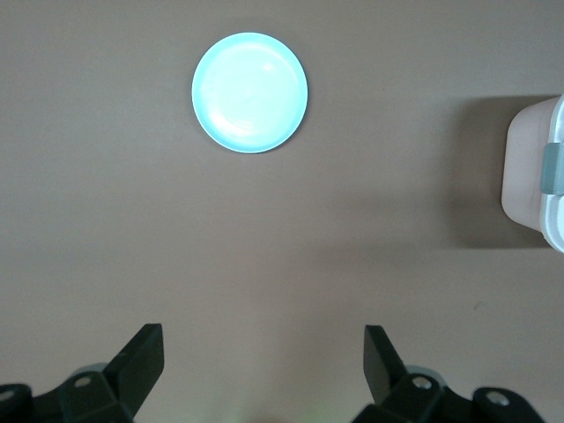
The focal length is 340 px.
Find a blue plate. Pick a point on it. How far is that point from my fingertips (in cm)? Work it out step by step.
Where the fingertips would meet: pixel (263, 344), depth ≈ 16.4 cm
Blue plate: pixel (249, 84), depth ≈ 55.5 cm
Forward = object depth − fingertip depth = 55.5 − 16.4 = 39.1 cm
Right of the fingertips ≈ -4.7 cm
Down from the fingertips ≈ -27.6 cm
Straight-line distance = √(forward² + right² + down²) = √(39.1² + (-4.7)² + (-27.6)²) = 48.1 cm
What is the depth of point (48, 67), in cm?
56.0
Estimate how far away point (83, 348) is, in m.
0.642
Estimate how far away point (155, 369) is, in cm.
14.4
